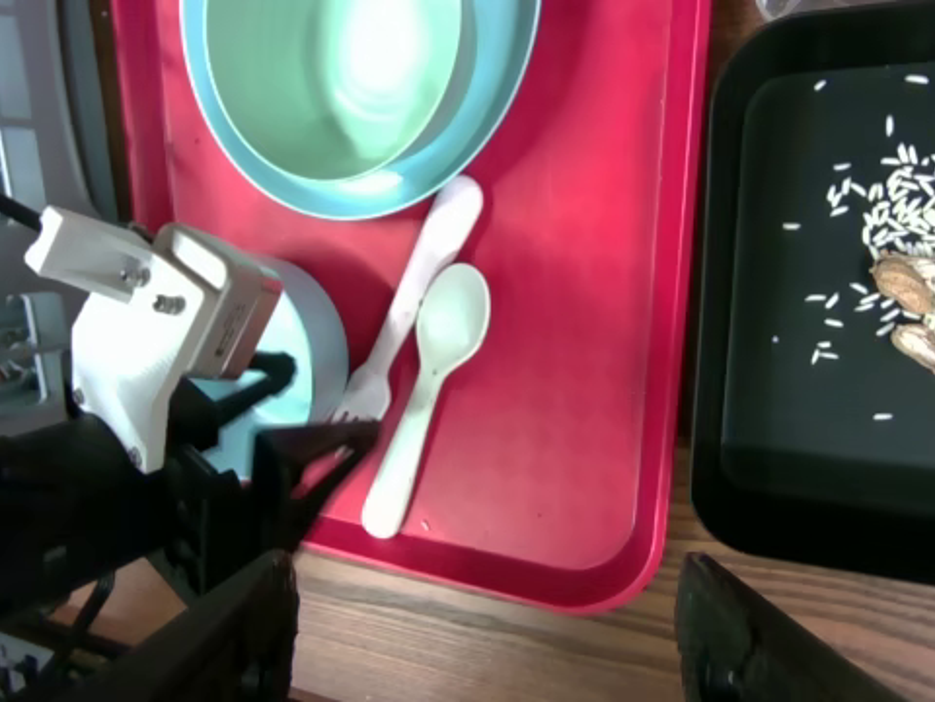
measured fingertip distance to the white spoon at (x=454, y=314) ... 21 cm.
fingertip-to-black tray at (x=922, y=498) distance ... 23 cm.
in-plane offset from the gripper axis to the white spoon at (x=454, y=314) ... 2 cm left / 4 cm down.
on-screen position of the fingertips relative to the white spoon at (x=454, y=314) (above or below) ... Below.
